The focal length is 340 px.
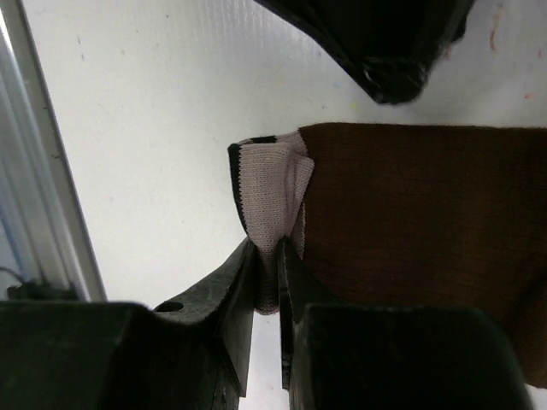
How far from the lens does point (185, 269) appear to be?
0.628 feet

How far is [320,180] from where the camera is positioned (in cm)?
13.9

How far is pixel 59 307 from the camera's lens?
0.035 m

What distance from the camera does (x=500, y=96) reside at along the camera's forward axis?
4.35 inches

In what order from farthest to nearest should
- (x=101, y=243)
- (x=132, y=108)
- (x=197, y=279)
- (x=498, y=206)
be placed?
(x=101, y=243), (x=197, y=279), (x=132, y=108), (x=498, y=206)

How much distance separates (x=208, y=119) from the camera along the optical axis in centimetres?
15.4

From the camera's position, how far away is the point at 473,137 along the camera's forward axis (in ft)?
0.381

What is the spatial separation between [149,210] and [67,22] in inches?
4.04

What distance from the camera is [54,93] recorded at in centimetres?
18.5

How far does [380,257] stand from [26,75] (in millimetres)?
214

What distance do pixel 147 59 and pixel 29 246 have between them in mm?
176

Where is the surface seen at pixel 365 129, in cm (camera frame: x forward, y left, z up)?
(12.9, -3.3, 2.8)

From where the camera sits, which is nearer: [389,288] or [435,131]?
[435,131]

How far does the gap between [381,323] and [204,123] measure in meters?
0.139

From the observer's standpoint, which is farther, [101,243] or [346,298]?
[101,243]

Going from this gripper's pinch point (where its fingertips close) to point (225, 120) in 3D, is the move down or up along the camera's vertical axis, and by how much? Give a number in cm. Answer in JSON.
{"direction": "up", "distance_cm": 5.6}

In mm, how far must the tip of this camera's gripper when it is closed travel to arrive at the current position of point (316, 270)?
25

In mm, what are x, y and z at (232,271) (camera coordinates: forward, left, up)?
(102, 14, -21)

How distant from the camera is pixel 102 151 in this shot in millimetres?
186

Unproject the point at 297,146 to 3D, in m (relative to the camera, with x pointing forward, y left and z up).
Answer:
(0.137, -0.007, 0.023)

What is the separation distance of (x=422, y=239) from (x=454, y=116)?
0.048 m

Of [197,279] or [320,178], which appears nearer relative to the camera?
[320,178]

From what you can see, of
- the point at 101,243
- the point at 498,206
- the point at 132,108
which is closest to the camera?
the point at 498,206

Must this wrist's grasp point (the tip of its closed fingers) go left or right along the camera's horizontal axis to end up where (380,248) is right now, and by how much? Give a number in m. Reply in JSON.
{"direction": "right", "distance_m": 0.047}

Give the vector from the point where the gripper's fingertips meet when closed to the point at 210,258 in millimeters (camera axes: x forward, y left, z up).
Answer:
(32, 32, -11)

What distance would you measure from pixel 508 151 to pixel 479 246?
0.036 meters

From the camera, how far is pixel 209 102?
5.95 inches
